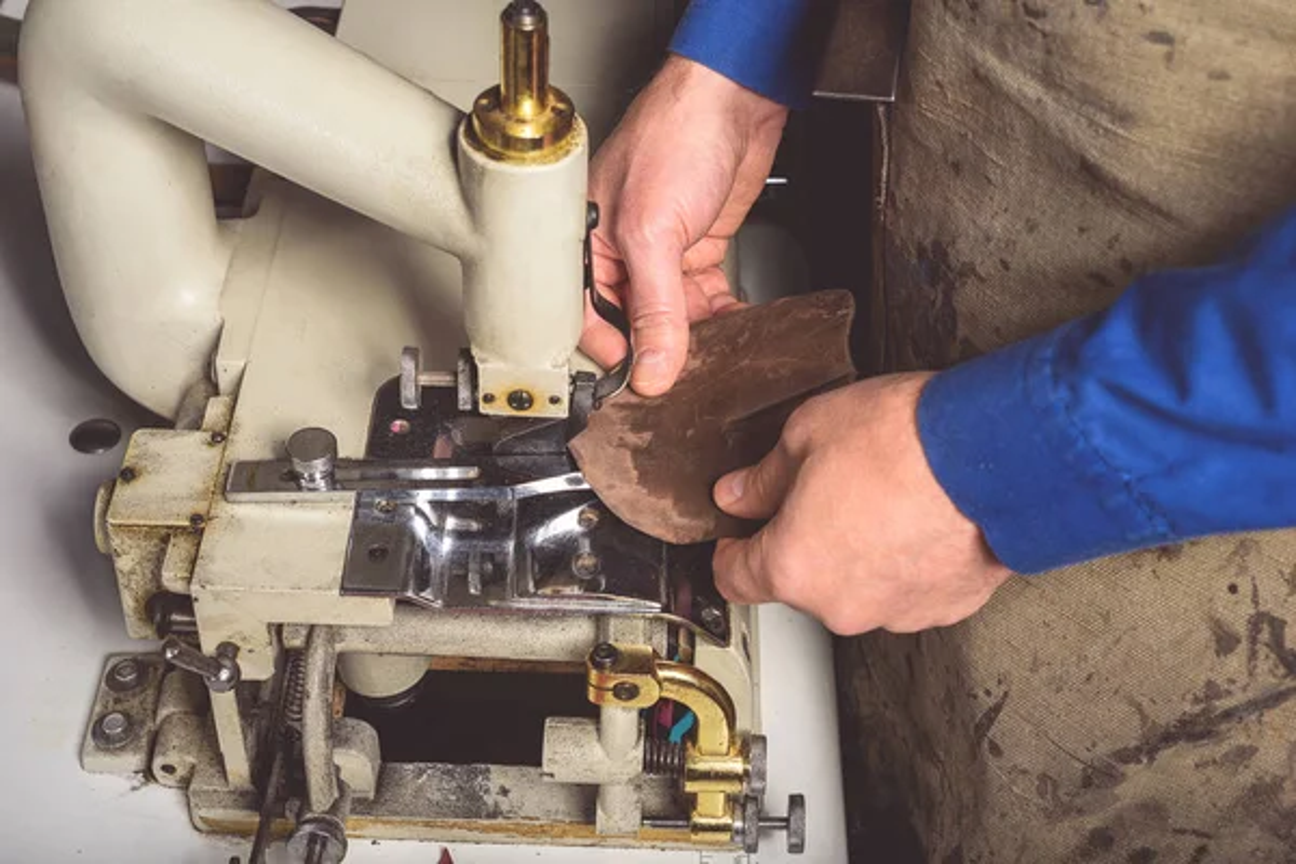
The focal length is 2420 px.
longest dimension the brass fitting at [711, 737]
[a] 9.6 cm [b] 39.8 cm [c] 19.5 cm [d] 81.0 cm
a
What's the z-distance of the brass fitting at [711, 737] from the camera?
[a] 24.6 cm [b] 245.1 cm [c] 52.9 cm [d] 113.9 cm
d
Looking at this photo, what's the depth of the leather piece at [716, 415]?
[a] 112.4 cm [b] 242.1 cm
a
